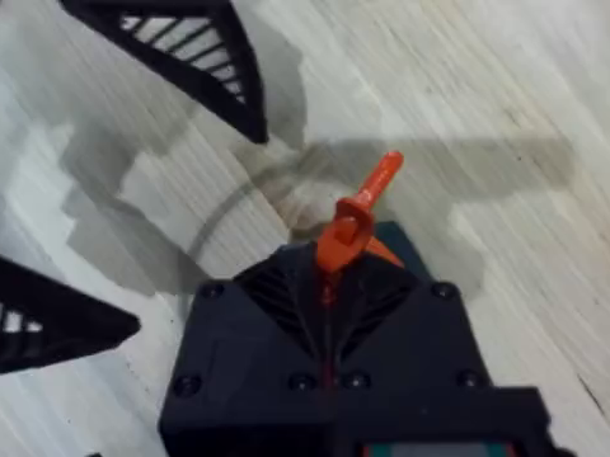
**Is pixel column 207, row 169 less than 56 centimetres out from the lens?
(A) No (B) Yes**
B

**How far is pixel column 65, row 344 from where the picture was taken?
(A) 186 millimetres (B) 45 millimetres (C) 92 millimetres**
A

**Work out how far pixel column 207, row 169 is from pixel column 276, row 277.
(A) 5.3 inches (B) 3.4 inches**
A

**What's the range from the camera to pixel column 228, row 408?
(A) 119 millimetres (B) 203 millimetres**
A

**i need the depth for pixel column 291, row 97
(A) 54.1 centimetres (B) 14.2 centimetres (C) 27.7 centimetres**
C

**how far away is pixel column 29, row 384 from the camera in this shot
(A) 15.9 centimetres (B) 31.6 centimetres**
B

